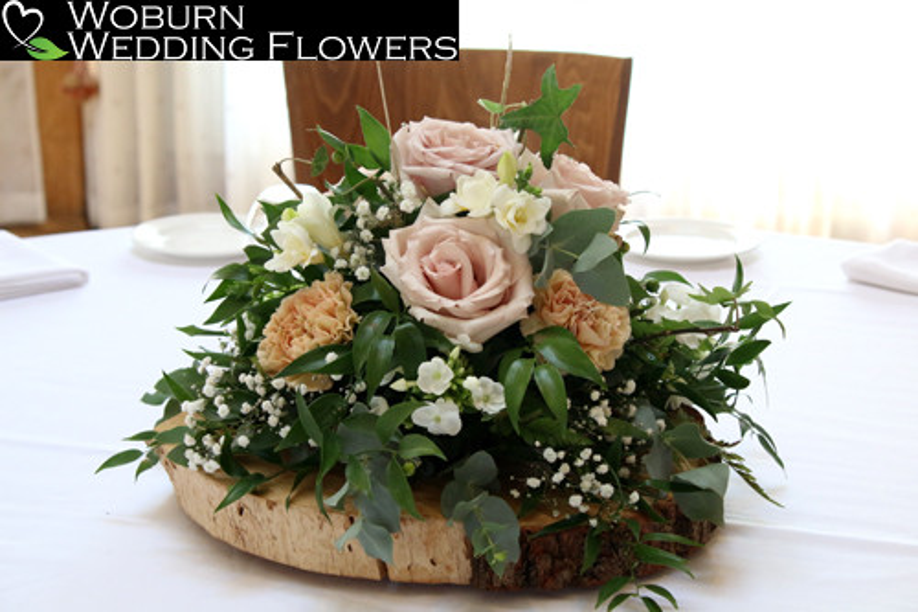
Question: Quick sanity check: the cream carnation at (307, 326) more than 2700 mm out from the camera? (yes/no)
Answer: no

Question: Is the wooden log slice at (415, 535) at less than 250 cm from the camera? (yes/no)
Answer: yes

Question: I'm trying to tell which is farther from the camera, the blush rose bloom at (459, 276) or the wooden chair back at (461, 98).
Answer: wooden chair back

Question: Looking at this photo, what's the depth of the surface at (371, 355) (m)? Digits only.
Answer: 1.068

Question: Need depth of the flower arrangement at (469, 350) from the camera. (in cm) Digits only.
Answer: 107.4

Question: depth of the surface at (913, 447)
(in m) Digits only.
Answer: 1.277

